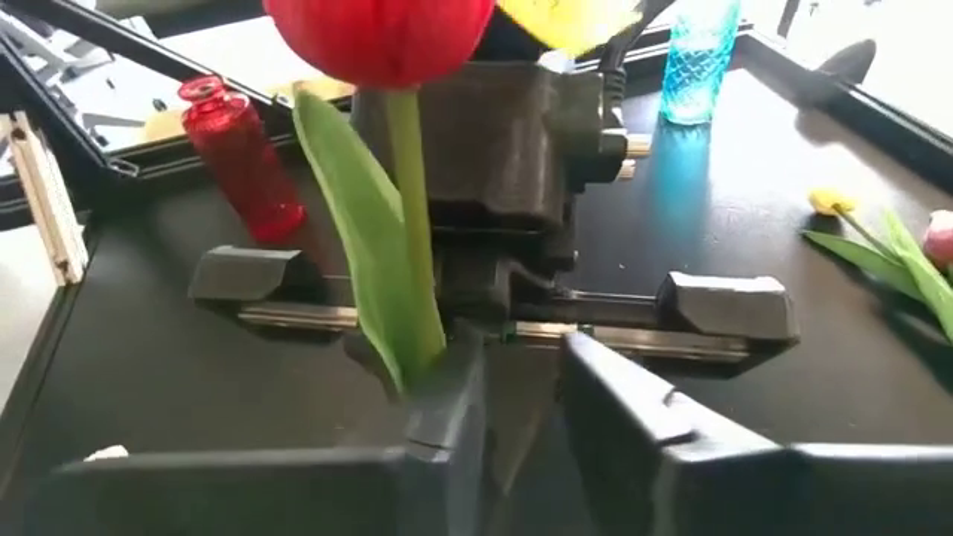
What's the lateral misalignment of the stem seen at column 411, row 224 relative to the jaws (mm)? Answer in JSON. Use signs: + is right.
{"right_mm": -23}
